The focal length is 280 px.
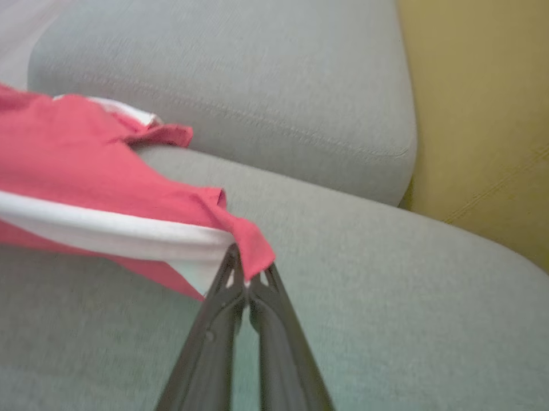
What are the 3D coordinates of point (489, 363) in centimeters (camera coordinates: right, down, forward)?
(14.8, 11.0, 19.6)

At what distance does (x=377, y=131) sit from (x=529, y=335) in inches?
10.32

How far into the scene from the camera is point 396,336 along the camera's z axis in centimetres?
18.7

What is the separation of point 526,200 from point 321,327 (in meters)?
0.318

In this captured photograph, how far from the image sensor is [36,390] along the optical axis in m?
0.111

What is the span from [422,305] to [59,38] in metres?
0.511

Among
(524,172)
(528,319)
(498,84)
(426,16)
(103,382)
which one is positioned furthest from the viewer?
(426,16)

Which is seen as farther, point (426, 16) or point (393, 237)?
point (426, 16)

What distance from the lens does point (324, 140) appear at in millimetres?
363

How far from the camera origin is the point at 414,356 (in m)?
0.182

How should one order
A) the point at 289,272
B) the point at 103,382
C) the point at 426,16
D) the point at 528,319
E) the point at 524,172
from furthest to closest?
the point at 426,16, the point at 524,172, the point at 528,319, the point at 289,272, the point at 103,382

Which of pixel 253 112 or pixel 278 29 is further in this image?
pixel 278 29

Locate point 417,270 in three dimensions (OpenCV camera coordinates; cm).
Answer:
(11.4, 5.2, 23.4)

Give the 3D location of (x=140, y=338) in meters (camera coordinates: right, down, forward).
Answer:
(-0.072, 0.071, 0.139)

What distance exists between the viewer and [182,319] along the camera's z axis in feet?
0.495

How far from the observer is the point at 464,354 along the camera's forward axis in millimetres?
194

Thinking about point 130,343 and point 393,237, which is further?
point 393,237

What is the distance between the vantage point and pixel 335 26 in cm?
48.5

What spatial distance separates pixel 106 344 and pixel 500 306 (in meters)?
0.291

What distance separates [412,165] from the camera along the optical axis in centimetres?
39.8

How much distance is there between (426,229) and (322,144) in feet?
0.508

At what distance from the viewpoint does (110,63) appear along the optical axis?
1.132 ft
